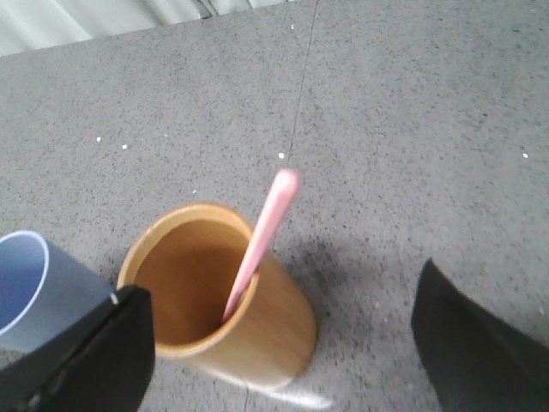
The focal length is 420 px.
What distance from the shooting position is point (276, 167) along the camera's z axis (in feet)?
1.337

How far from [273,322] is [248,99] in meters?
0.298

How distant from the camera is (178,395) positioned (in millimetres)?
324

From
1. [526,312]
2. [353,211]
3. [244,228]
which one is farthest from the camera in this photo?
[353,211]

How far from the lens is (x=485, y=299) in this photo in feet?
0.951

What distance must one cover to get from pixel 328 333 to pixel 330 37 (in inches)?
12.92

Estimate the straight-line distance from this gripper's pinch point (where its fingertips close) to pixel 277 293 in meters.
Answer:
0.117

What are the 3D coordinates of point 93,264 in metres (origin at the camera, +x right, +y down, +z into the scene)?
(-0.176, 0.068, 0.419)

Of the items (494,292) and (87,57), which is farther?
(87,57)

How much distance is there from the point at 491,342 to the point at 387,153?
0.310m

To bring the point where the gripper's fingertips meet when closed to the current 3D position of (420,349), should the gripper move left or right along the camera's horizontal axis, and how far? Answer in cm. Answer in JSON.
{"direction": "right", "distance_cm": 3.5}

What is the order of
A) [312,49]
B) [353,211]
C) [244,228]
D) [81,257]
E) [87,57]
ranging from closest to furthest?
[244,228] < [353,211] < [81,257] < [312,49] < [87,57]

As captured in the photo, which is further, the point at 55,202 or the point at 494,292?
the point at 55,202

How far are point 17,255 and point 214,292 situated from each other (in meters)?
0.158

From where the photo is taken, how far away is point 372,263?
0.328 meters

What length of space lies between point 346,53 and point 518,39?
161 millimetres

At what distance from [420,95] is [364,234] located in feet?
0.494

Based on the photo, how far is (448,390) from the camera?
9.5cm

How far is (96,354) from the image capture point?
0.278 feet

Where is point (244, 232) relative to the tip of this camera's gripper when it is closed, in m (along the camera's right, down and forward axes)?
(-0.017, -0.013, 0.108)

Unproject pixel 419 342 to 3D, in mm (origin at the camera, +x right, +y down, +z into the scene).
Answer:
(38, 38, 110)

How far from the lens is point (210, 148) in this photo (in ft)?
1.477

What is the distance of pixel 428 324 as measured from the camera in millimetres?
104

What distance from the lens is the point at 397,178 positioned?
0.359 metres

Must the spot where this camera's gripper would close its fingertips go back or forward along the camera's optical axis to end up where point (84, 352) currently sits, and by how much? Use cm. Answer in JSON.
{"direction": "back", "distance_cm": 3.6}

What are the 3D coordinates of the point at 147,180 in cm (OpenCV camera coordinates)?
(-13.3, -1.7, 45.6)

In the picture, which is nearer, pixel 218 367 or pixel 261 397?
pixel 218 367
